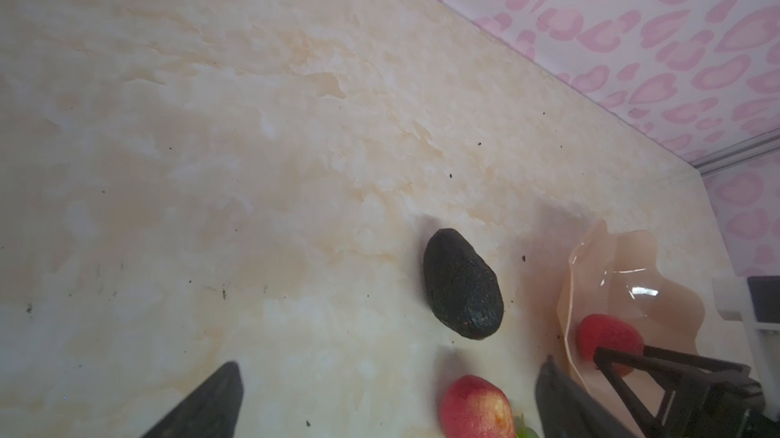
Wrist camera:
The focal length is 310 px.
Which way, up or down in the image, would the red fruit at [476, 412] have to slide to end up at the fruit bowl at [615, 285]?
up
With respect to the image's vertical axis, is the red fruit at [476, 412] displaced down or up from the avocado?
down
which direction in depth does the fruit bowl at [615, 285] travel to get to the red fruit at [476, 412]: farther from the camera or closer to it?
closer
Is the avocado more than 5 inches wide? (Y/N)
N
With the fruit bowl at [615, 285] as the goal, is the required motion of the red fruit at [476, 412] to the left or to the right in the image?
right
From where the camera sits, is the fruit bowl at [615, 285] closer or farther than the avocado?
farther
To end up at the fruit bowl at [615, 285], should the avocado be nudged left or right?
right
